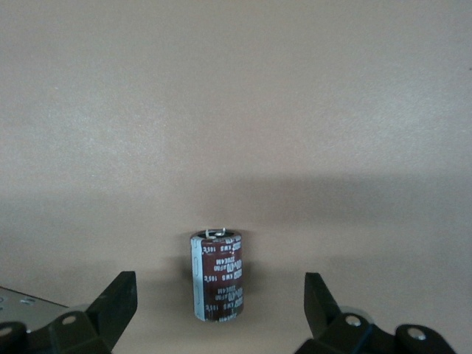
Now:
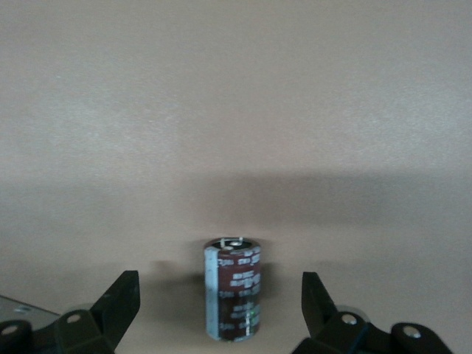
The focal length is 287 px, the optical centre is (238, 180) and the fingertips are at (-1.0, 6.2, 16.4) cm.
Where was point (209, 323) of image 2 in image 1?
[196, 305]
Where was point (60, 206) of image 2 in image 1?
[59, 205]
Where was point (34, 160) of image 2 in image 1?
[35, 164]
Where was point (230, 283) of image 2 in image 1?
[213, 268]
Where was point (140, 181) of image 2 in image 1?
[132, 180]
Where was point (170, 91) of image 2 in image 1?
[157, 97]
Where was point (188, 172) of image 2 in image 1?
[175, 171]
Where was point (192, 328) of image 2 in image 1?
[181, 311]
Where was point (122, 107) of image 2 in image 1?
[114, 113]
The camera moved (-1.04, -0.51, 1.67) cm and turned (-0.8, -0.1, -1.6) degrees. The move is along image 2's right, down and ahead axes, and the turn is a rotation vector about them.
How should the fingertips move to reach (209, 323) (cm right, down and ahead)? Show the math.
Same point in image 1: (196, 305)
Lens distortion: small
Corrected for the turn = (196, 305) rotated by (0.8, 0.1, 1.6) degrees = (193, 299)
Parallax in y = 299 - 323 = -24 px
Pixels from centre = 299 - 180 = 119 px
Depth = (focal length × move down - pixels from centre × move ahead) / parallax = (287 × (-0.51) - 119 × 1.67) / (-24) = (-146.37 - 198.73) / (-24) = -345.1 / (-24) = 14.4 cm
Right of the camera = (x - centre x) × depth / focal length = (209 - 238) × 14.4 / 287 = -1.5 cm
Down from the camera = (y - centre y) × depth / focal length = (323 - 180) × 14.4 / 287 = 7.2 cm
Offset = (right, down, depth) - fingertips = (-1.5, 7.2, 14.4) - (-1.0, 6.2, 16.4) = (-0.5, 1.0, -2.0) cm
Would the fingertips close on that exact spot? yes
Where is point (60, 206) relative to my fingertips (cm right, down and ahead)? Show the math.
Same point in image 1: (59, 205)
Lens distortion: small
Corrected for the turn = (59, 205) rotated by (0.8, 0.1, 1.6) degrees = (59, 196)
Parallax in y = 196 - 206 = -10 px
Pixels from centre = 196 - 180 = 16 px
Depth = (focal length × move down - pixels from centre × move ahead) / parallax = (287 × (-0.51) - 16 × 1.67) / (-10) = (-146.37 - 26.72) / (-10) = -173.09 / (-10) = 17.3 cm
Right of the camera ≈ -10.9 cm
Down from the camera ≈ 1.6 cm
Offset = (right, down, depth) - fingertips = (-10.9, 1.6, 17.3) - (-1.0, 6.2, 16.4) = (-9.9, -4.6, 0.9) cm
Would the fingertips close on that exact spot? no
